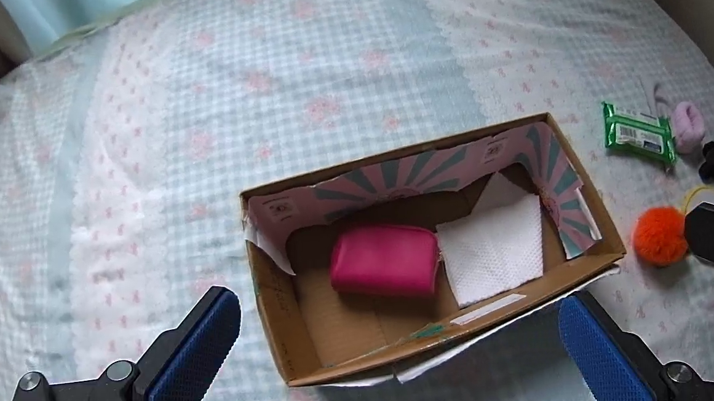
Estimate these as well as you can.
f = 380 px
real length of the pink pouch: 0.101 m
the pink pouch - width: 0.070 m
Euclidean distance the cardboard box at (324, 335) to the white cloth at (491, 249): 0.193 m
